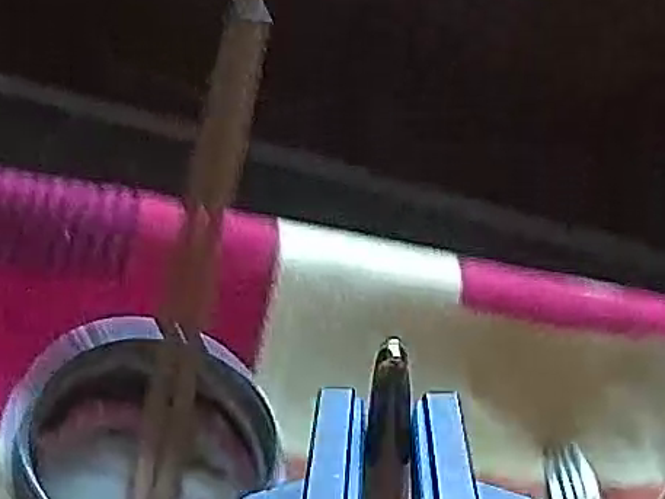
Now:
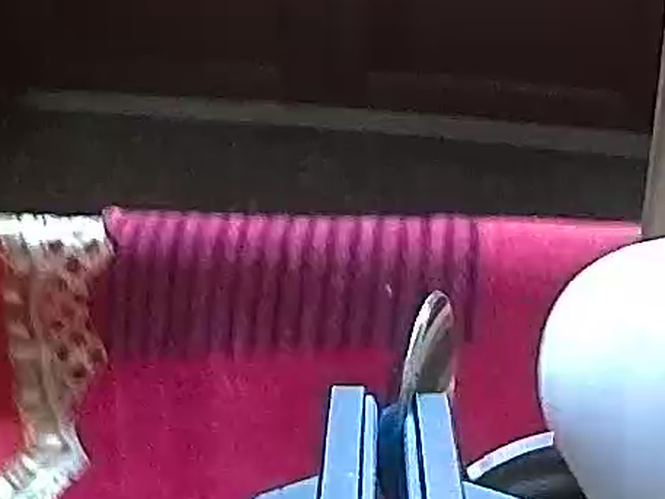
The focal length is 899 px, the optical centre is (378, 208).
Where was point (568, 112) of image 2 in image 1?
[279, 132]
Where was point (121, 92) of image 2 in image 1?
out of view
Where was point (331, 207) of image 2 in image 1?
[51, 181]
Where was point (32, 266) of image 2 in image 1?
out of view
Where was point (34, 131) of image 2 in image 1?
out of view
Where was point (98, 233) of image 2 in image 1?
out of view
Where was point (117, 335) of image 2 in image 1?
out of view
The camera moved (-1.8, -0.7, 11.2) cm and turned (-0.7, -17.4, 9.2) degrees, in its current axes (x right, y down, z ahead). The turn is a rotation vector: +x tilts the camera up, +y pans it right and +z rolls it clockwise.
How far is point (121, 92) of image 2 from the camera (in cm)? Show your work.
Same point in image 1: out of view, so can't triangulate
Depth by eye ≈ 115.8 cm
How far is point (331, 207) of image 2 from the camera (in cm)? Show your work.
Same point in image 1: (51, 181)
Lens distortion: too large to triangulate
Depth by eye ≈ 106.7 cm
